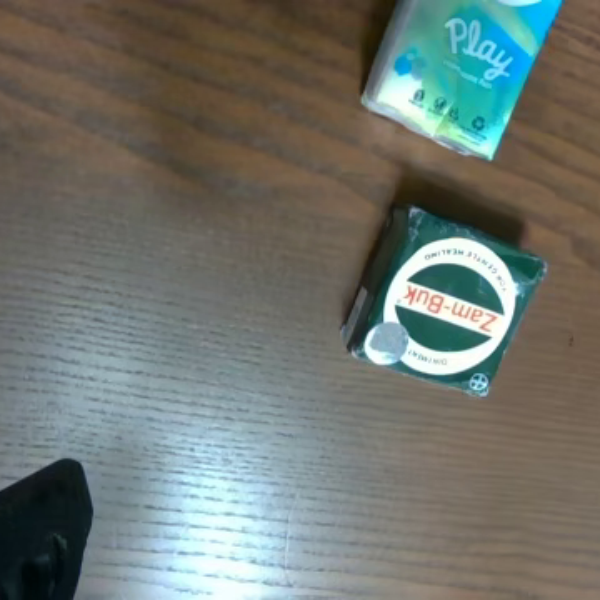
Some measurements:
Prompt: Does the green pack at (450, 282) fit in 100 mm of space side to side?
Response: yep

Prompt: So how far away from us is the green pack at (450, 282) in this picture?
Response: 8 in

